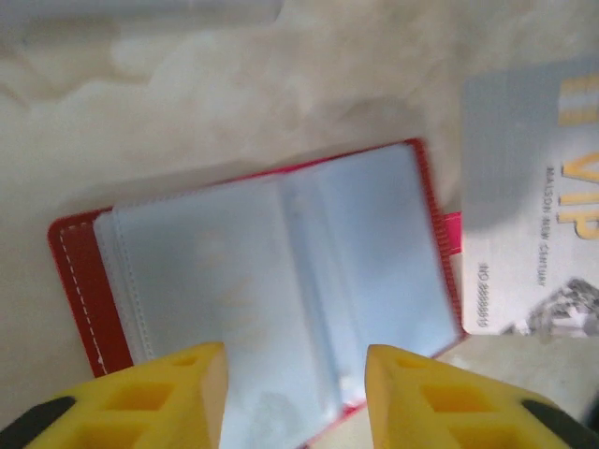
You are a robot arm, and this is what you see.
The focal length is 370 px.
- How far is the silver-grey VIP card at (529,196) in front of your fingers, counting only the gripper's forward direction?
(A) 2.5 in
(B) 1.3 in
- B
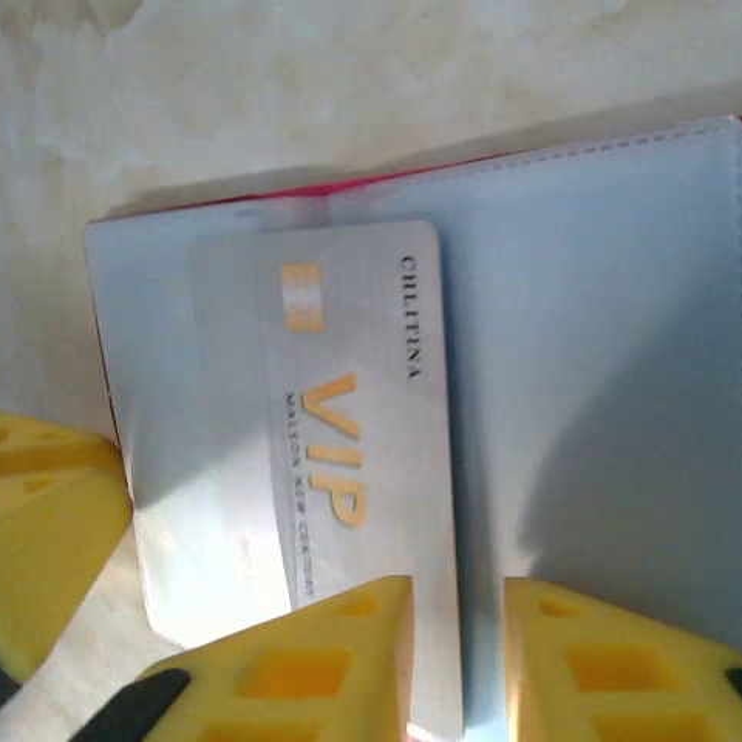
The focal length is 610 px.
- How far is the VIP card at (364,464) in front of your fingers, counting only the gripper's forward direction?
- 0.6 in
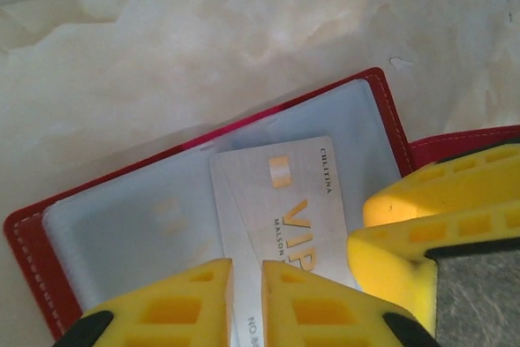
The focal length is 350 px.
- How far is the red card holder at (31,239) in front of your fingers, counting only the gripper's forward direction?
- 0.4 in
